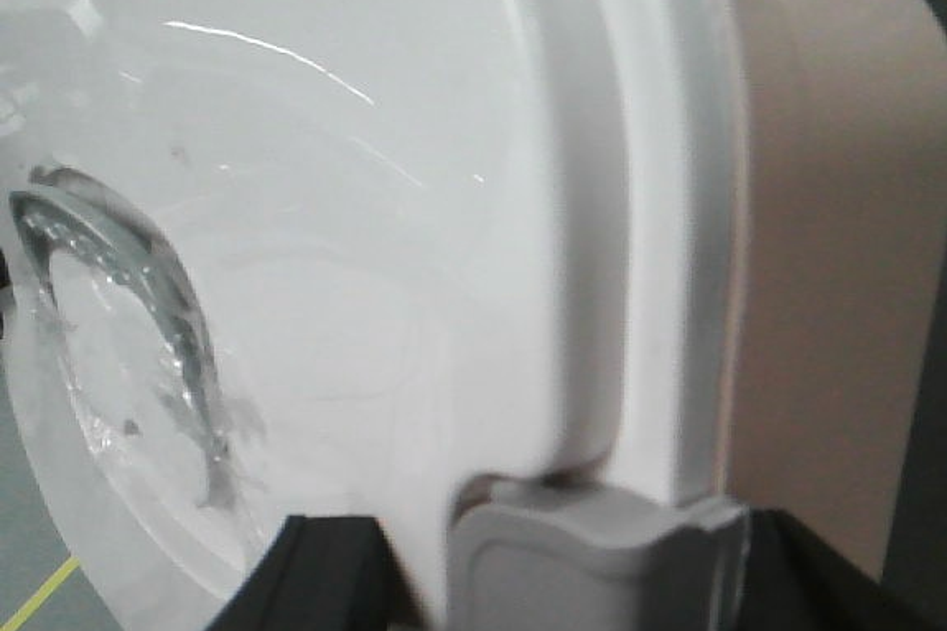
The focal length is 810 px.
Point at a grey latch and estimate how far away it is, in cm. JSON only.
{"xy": [595, 593], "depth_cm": 7.9}
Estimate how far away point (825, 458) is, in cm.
10.0
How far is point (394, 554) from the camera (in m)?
0.109
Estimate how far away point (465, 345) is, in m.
0.090
